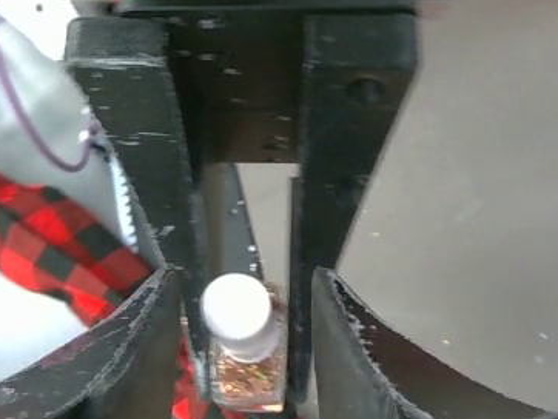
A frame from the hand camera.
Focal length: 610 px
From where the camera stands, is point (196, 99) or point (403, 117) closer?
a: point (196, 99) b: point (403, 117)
a: point (196, 99)
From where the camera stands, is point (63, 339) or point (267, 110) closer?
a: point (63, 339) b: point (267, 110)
b: point (267, 110)
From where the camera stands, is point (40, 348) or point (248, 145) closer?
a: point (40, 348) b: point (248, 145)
b: point (248, 145)
